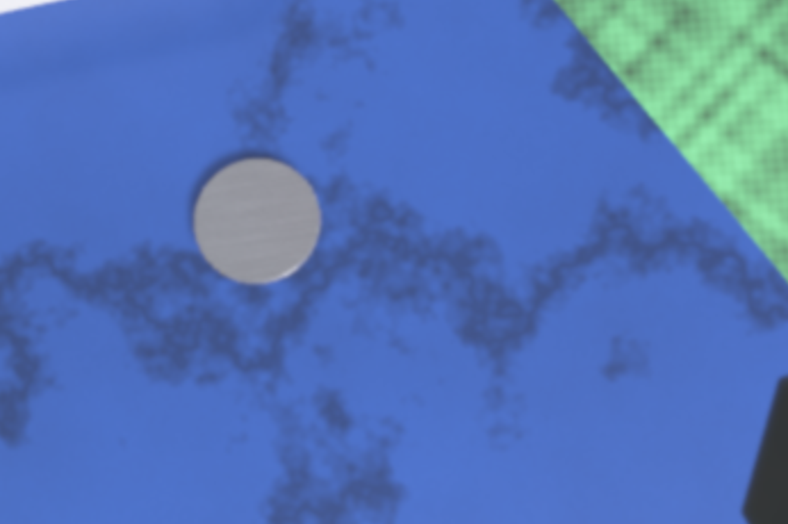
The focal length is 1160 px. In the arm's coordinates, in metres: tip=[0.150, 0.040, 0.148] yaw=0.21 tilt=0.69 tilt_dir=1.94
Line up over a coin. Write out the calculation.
Coin: at (256, 222)
Spot straight below the gripper: (372, 465)
Offset right in the picture ≈ -0.022 m
Offset up in the picture ≈ 0.047 m
Picture right, in the arm's axes = (cos(yaw), sin(yaw)) = (cos(0.21), sin(0.21)) = (0.978, 0.208)
Picture up, in the arm's axes = (-sin(yaw), cos(yaw)) = (-0.208, 0.978)
Move = offset right × picture right + offset up × picture up = -0.022 × (0.978, 0.208) + 0.047 × (-0.208, 0.978) = (-0.031, 0.041) m
New position = tip + move = (0.150, 0.040) + (-0.031, 0.041) = (0.119, 0.081) m
Length of the move = √((-0.031)² + 0.041²) = 0.051 m
Lined up to begin with (within 0.02 m)? 0.051 ≥ 0.02, so no
